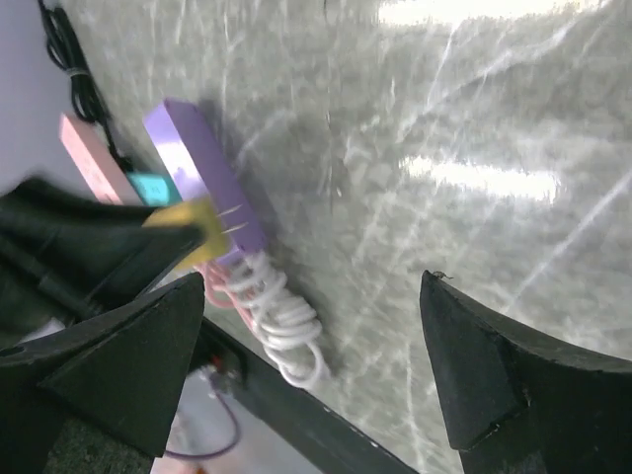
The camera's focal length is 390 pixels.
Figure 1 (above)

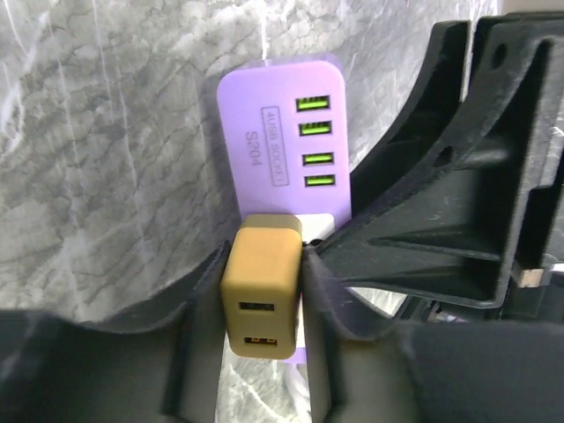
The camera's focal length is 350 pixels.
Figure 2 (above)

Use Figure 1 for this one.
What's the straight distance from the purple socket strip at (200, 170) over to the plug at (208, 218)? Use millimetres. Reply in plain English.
About 124 millimetres apart.
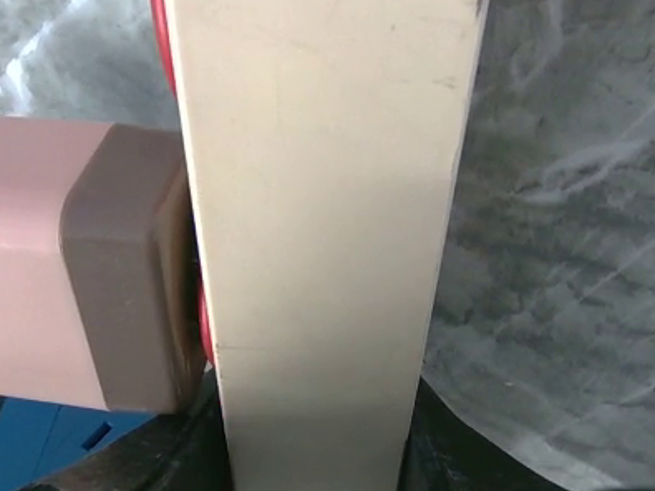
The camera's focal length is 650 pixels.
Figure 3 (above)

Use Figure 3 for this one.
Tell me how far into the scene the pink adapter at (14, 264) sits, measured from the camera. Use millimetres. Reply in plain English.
Roughly 85 millimetres from the viewpoint.
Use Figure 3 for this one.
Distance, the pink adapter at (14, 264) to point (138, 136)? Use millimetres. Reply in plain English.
Roughly 25 millimetres.
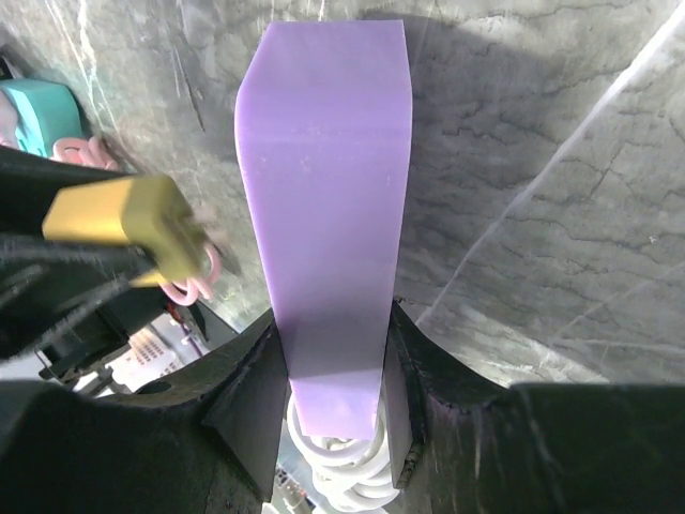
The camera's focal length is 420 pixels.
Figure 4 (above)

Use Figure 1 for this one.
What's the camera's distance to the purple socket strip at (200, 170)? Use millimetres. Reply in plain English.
It's about 361 millimetres away.
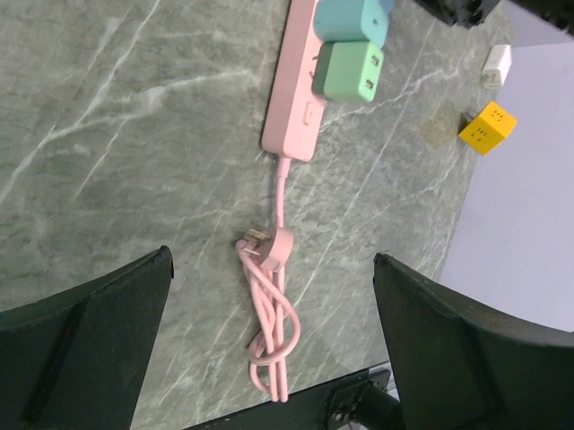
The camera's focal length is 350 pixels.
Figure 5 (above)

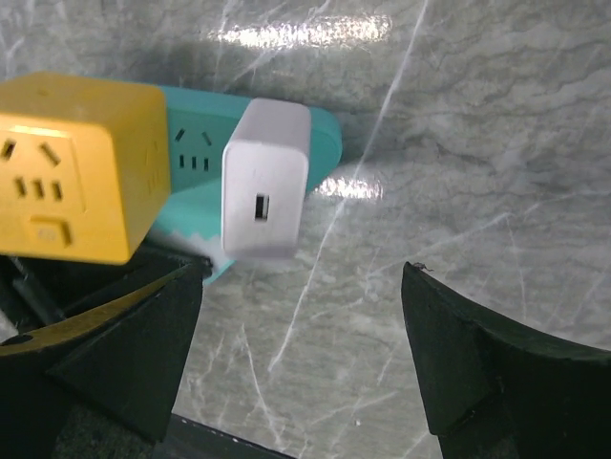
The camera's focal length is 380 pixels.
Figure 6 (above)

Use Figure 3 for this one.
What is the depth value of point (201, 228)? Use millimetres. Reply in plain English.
Point (201, 228) sits about 80 millimetres away.
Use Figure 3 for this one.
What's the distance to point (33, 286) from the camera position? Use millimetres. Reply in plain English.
The camera is 86 millimetres from point (33, 286).
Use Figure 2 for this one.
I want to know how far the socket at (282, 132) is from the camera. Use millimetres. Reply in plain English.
Looks like 133 millimetres.
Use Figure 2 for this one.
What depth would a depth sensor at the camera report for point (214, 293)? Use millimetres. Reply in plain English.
Somewhere near 108 millimetres.
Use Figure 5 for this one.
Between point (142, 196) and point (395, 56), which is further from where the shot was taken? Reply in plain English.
I'd go with point (395, 56).
